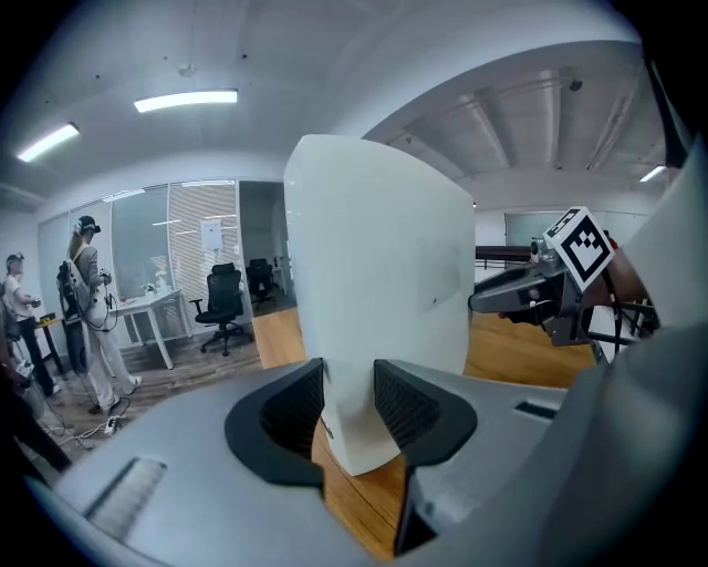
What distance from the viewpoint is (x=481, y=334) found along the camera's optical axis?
38.8 centimetres

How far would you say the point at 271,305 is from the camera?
3428 millimetres

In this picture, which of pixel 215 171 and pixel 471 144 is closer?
pixel 215 171

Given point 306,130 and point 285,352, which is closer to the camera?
point 285,352

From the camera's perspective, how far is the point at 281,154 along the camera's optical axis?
7.949ft

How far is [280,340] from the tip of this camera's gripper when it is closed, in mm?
444

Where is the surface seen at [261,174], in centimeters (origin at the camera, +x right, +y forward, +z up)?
(-151.5, 231.3, 176.1)

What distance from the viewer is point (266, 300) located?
3.693 m

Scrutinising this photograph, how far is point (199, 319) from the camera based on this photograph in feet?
4.713

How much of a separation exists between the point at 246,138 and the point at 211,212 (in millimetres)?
1406

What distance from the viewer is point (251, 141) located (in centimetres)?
208.7

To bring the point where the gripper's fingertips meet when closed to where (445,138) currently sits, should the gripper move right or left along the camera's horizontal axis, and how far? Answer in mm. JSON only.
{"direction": "right", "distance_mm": 2172}

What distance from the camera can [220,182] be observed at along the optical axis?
197.3 cm

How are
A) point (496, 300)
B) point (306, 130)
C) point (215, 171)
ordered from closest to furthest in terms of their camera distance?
point (496, 300), point (215, 171), point (306, 130)

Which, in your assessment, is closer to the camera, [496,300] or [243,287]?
[496,300]

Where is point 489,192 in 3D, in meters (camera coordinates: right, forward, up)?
(4.880, 4.508, 3.107)

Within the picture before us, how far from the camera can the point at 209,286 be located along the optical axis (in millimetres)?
1907

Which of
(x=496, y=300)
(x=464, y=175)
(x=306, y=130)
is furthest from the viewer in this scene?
(x=464, y=175)

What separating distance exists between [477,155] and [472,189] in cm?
175.5

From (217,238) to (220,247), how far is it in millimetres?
146

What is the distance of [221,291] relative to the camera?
1941mm

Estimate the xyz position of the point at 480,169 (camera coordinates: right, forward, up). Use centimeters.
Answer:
(418.3, 402.5, 356.9)

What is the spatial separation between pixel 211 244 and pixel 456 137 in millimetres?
5399

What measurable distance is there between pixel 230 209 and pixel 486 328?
3118 mm

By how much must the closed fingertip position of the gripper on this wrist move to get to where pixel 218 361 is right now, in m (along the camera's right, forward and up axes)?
(-1.454, 1.294, -0.837)

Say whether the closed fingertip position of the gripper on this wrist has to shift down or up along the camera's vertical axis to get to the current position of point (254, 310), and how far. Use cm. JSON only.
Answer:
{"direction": "down", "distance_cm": 58.4}

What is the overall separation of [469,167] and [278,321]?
6.398 metres
